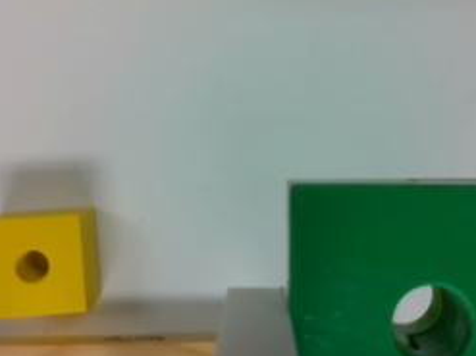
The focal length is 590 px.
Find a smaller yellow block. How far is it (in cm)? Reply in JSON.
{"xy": [39, 254], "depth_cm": 29.7}
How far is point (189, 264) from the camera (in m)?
0.311
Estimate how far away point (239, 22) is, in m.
0.301
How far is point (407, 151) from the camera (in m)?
0.311
